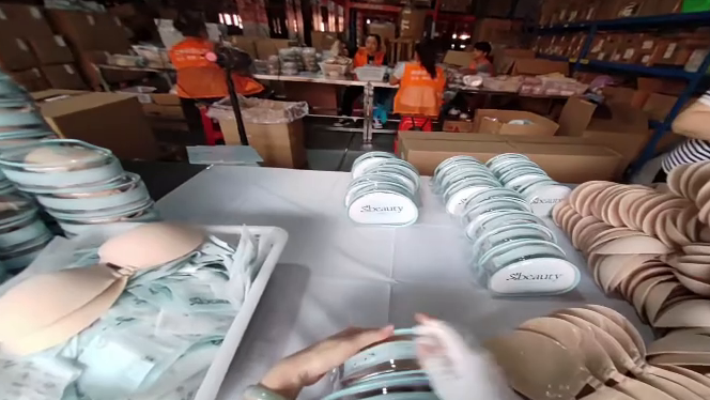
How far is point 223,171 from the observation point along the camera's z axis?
1225 millimetres

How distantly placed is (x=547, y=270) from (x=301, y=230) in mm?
538

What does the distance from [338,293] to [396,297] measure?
0.336 ft

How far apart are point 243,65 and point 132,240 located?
6.863 ft

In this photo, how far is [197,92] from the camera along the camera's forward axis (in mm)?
2421

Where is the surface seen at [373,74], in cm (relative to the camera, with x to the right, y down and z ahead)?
(21.2, -166.0, 356.8)

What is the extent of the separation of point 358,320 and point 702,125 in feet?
3.744

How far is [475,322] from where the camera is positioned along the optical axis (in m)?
0.490

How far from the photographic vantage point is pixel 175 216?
2.887 feet

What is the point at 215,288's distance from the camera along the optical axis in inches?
18.68

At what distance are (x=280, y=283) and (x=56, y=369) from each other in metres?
0.295

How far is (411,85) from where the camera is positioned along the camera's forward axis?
3142 millimetres

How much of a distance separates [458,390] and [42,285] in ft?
1.539

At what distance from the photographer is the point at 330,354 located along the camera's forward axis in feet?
1.161

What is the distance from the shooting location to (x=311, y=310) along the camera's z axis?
555mm

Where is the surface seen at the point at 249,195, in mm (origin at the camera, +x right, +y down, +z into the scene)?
(-290, -13, 1026)

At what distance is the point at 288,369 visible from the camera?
345mm

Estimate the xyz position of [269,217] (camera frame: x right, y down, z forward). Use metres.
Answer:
(-0.207, 0.059, 0.884)
